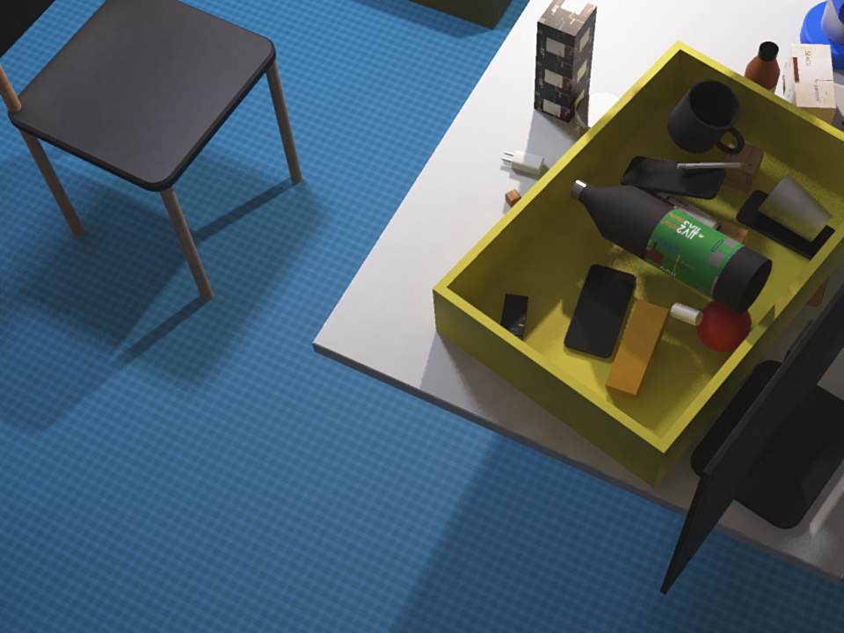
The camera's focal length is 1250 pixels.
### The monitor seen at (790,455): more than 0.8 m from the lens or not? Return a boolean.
True

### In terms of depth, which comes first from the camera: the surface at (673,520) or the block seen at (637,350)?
block seen at (637,350)

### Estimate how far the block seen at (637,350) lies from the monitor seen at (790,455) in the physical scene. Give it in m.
0.26

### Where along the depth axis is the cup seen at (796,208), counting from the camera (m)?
1.87

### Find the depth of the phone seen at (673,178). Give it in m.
1.91

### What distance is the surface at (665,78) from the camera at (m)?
2.00

